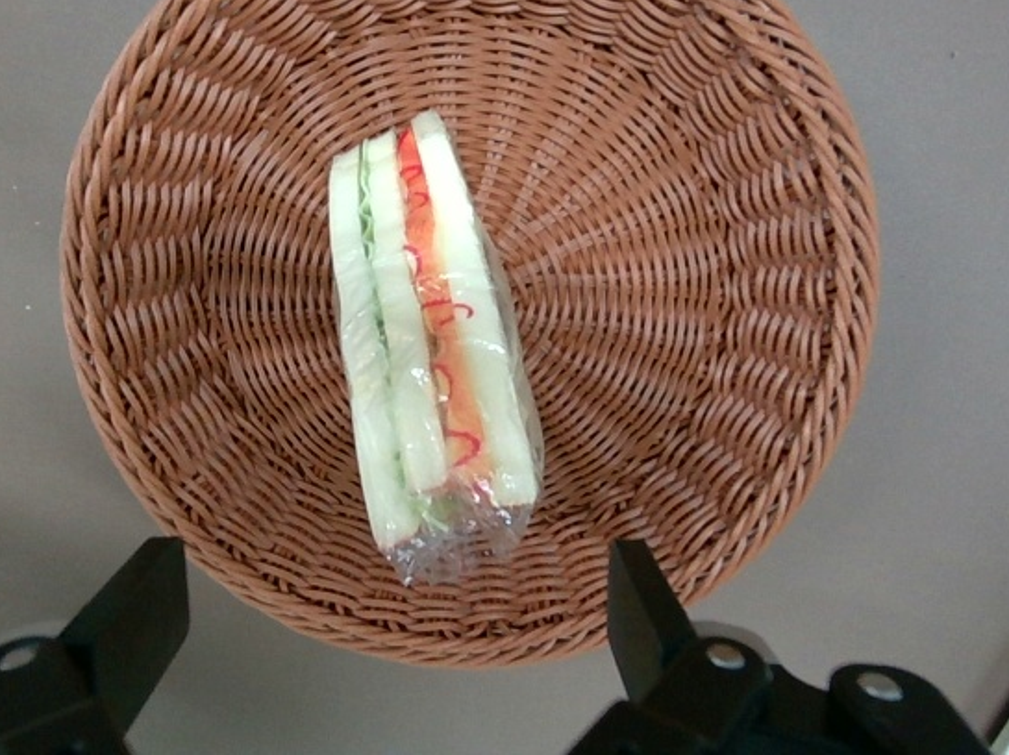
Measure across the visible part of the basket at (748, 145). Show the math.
Real size: about 29.0 cm
Opposite edges: (62, 266), (878, 266)
Size in the image = 878 - 62 = 816 px
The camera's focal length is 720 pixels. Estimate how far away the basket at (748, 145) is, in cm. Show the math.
Distance from the camera = focal length * real size / size in the image = 720 * 29.0 / 816 = 25.6 cm
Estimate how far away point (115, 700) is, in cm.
11.7
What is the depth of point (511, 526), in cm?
19.8
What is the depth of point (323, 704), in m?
0.36
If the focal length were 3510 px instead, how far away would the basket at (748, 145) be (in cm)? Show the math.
Distance from the camera = focal length * real size / size in the image = 3510 * 29.0 / 816 = 124.7 cm
